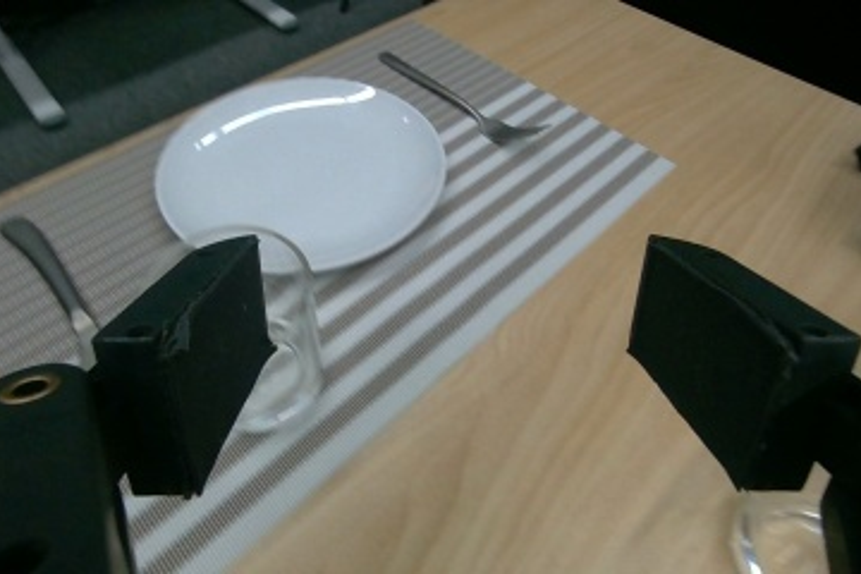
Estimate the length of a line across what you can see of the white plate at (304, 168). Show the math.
True size: about 20.4 cm
Opposite edges: (170, 136), (436, 200)
Apparent size = sqrt((436 - 170)^2 + (200 - 136)^2) = 274 px
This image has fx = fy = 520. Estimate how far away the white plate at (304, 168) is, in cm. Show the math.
Distance from the camera = focal length * true size / apparent size = 520 * 20.4 / 274 = 38.7 cm
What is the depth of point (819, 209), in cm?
39.5
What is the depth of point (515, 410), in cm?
28.6
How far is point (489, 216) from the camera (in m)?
0.37
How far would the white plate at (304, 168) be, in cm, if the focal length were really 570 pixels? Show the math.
Distance from the camera = focal length * true size / apparent size = 570 * 20.4 / 274 = 42.4 cm
